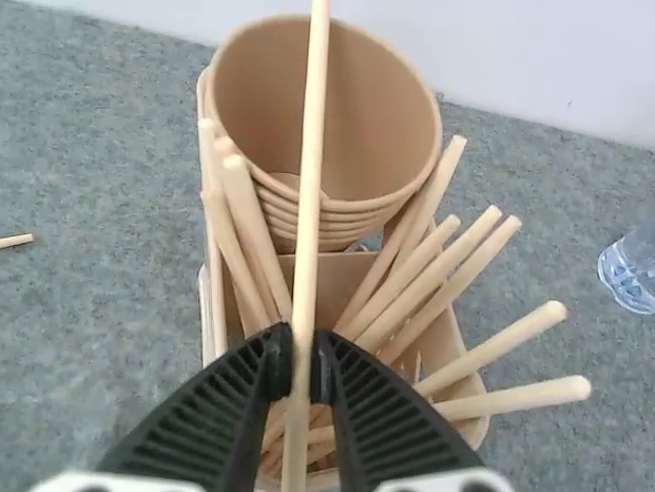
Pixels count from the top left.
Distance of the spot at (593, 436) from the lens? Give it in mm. 303
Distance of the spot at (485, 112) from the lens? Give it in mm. 424
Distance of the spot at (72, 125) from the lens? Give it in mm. 323
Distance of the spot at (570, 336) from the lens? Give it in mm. 333
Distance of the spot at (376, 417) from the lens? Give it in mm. 94
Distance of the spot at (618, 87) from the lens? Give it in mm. 441
